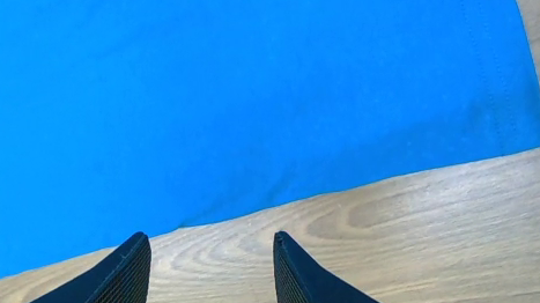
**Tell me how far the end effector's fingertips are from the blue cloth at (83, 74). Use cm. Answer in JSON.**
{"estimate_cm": 16.4}

